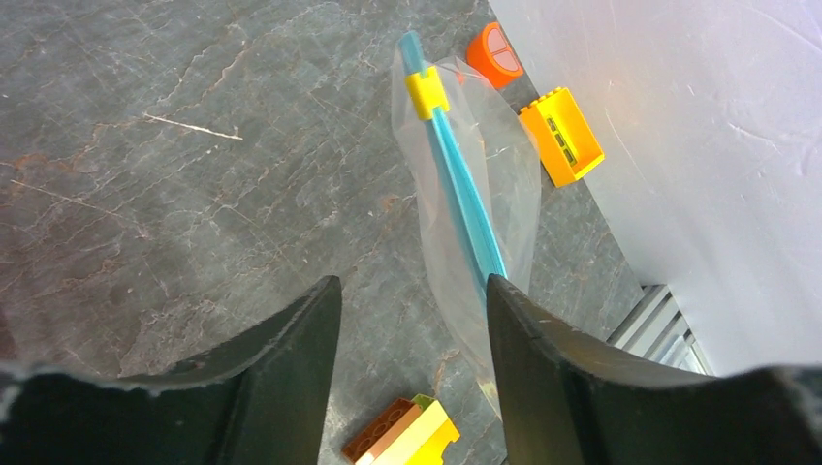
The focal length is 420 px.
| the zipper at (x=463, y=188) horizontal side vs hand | right |
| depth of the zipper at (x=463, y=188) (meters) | 0.149 |
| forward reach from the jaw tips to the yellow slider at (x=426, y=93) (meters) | 0.046 |
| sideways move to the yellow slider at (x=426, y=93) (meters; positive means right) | 0.005 |
